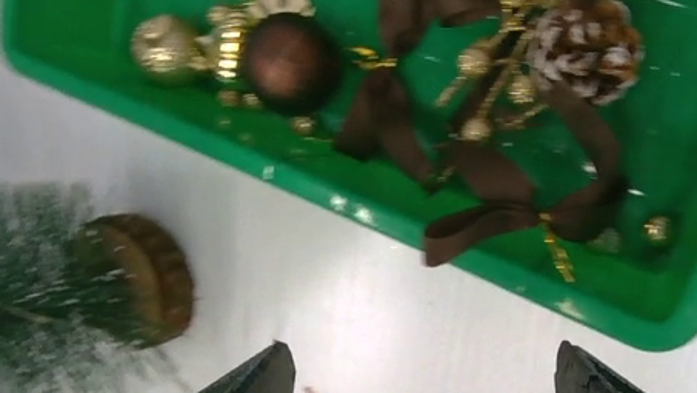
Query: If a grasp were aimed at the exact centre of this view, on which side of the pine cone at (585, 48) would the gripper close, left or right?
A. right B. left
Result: B
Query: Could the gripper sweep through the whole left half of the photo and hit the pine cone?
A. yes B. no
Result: B
